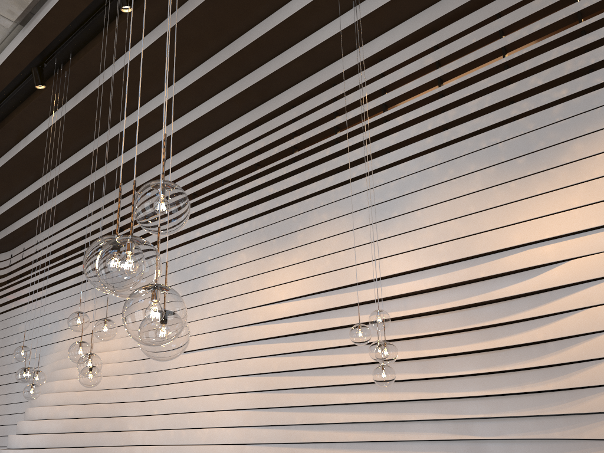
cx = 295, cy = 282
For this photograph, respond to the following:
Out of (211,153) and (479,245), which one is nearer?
(479,245)

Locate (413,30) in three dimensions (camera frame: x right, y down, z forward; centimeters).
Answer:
(113, -243, 501)

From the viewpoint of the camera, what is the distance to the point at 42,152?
26.1ft

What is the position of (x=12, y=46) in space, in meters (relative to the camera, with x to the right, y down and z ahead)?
(-3.35, -2.78, 6.14)

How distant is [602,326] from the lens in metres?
3.58

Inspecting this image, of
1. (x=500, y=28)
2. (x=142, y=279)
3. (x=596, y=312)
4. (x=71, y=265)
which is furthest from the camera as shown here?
(x=71, y=265)

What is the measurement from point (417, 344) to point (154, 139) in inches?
184

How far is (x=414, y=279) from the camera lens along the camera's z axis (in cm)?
457

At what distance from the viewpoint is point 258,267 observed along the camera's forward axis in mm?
5791

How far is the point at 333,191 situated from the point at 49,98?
434cm

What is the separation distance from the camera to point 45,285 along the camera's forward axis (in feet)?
30.0

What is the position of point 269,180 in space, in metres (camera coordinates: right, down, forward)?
(-0.30, -1.17, 5.97)

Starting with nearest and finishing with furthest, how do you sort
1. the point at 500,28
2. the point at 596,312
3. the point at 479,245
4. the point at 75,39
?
the point at 596,312 < the point at 479,245 < the point at 500,28 < the point at 75,39

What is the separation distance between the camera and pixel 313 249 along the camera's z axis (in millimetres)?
5318

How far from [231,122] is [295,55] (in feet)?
4.66

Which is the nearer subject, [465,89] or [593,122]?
[593,122]

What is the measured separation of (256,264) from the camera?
19.1ft

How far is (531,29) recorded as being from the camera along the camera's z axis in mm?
4326

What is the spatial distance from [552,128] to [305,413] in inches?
134

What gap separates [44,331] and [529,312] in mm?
7790

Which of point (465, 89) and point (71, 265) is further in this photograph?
point (71, 265)

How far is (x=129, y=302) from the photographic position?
1.34 meters

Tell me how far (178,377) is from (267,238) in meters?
2.05
